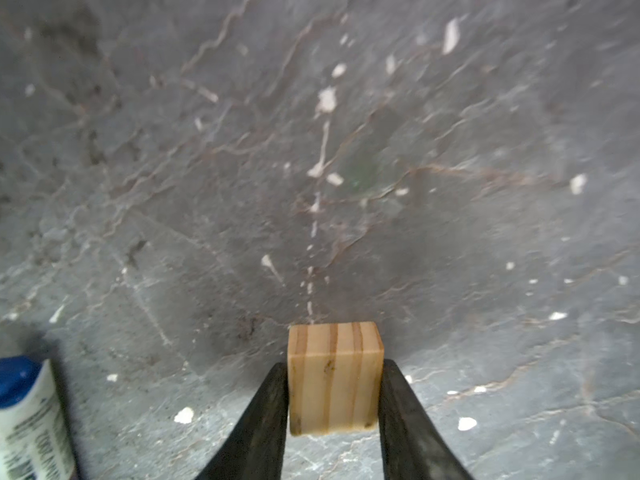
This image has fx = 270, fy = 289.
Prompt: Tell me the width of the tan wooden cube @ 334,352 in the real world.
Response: 3.0 cm

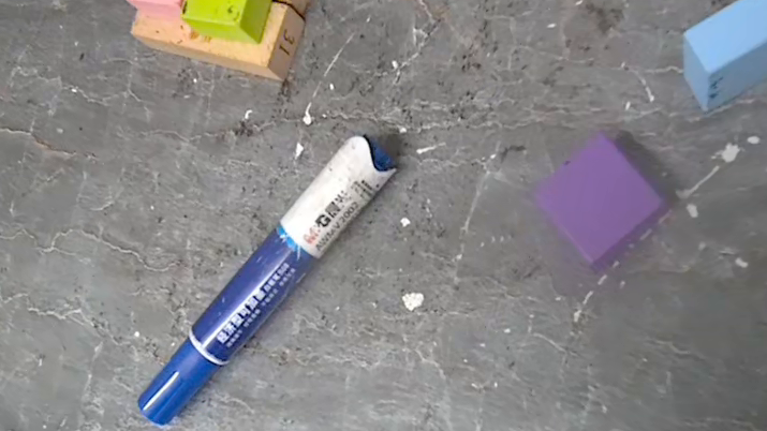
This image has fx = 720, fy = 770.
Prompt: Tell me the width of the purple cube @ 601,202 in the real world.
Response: 2.9 cm

